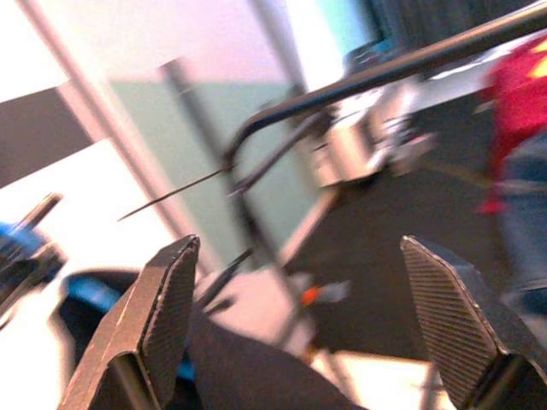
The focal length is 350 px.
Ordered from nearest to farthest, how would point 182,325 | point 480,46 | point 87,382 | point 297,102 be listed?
point 87,382 < point 182,325 < point 480,46 < point 297,102

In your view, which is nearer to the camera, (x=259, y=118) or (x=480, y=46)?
(x=480, y=46)

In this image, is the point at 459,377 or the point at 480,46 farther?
the point at 480,46

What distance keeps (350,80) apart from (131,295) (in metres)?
0.29

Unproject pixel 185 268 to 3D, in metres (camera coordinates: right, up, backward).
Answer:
(-0.024, -0.019, -0.093)

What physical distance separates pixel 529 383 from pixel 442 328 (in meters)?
0.02

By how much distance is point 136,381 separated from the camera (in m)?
0.07

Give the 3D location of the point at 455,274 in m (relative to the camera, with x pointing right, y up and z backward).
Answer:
(0.044, -0.018, -0.084)

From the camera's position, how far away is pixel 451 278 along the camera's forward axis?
8.4cm

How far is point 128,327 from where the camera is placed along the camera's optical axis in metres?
0.07

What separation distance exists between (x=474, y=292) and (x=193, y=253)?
0.244ft

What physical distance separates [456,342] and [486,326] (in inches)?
0.44

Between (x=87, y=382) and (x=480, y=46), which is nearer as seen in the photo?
(x=87, y=382)

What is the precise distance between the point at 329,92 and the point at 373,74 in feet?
0.15

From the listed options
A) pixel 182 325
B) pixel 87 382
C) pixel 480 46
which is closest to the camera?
pixel 87 382

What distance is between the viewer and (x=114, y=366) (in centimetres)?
6.6

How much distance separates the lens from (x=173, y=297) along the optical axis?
84mm

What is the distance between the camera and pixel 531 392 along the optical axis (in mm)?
67

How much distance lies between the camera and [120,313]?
75 mm

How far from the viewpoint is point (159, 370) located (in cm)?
7.4

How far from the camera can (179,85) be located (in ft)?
2.99

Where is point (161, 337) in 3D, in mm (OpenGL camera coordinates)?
(-25, -31, -76)
